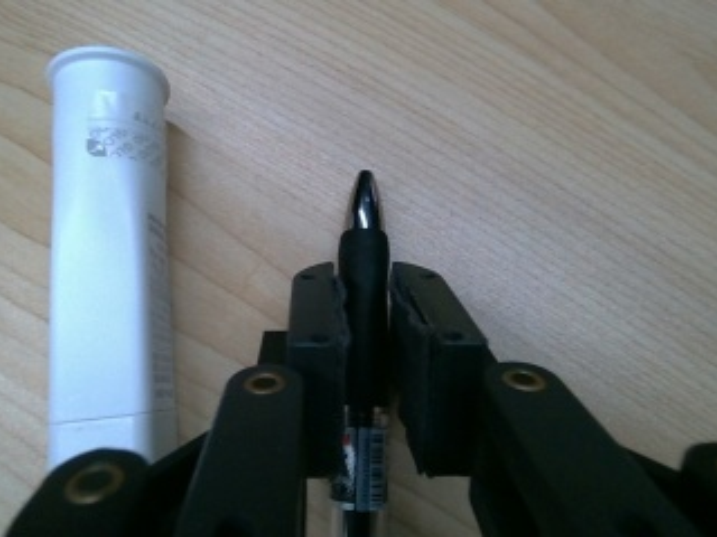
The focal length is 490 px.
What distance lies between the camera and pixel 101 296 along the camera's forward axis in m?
0.091

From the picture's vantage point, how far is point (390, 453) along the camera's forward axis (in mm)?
105

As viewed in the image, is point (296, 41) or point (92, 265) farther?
point (296, 41)

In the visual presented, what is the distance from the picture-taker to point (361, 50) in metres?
0.135

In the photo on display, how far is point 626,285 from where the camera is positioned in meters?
0.122

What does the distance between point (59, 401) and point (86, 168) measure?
0.150 feet

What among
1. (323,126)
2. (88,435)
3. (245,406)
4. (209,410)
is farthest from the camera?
(323,126)

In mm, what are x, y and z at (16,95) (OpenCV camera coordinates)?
(-92, -47, 123)

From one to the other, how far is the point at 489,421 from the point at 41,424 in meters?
0.096

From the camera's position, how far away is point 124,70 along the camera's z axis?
0.101 meters

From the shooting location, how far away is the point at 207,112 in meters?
0.126

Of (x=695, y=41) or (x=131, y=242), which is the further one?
(x=695, y=41)

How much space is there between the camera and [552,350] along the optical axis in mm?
116

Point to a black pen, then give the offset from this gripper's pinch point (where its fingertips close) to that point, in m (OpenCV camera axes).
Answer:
(364, 269), offset (0.001, -0.006, -0.022)

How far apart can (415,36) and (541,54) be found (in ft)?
0.115

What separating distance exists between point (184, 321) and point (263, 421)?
59mm

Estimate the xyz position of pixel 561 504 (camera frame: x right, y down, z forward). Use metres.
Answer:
(0.020, 0.023, 0.050)

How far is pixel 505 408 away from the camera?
6.3 cm

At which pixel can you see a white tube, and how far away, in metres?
(113, 258), 0.093 metres
